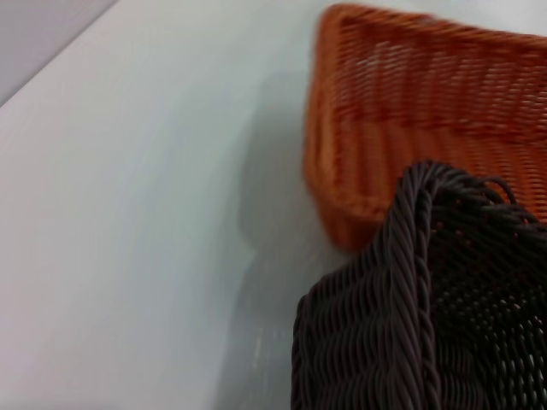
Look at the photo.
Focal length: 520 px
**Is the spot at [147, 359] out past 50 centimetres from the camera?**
Nope

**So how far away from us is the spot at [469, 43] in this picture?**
42.7 centimetres

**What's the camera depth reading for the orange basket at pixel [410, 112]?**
46.7 centimetres

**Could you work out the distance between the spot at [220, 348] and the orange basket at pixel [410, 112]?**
27.0 centimetres

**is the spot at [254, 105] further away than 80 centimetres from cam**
Nope

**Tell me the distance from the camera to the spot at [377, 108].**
46.4 centimetres

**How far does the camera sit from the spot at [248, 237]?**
39.3 centimetres

